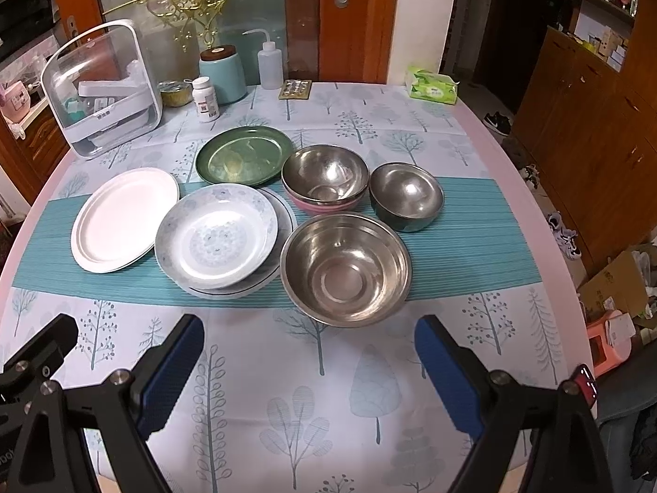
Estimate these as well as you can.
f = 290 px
If you pull the floral deep plate seen at x=217, y=234 toward the centre of the photo, on which side of it are you, left or right?
a. left b. right
b
Panning which way, right or left, would be sensible if you want the floral deep plate seen at x=217, y=234 centred in the shot?
a. left b. right
a
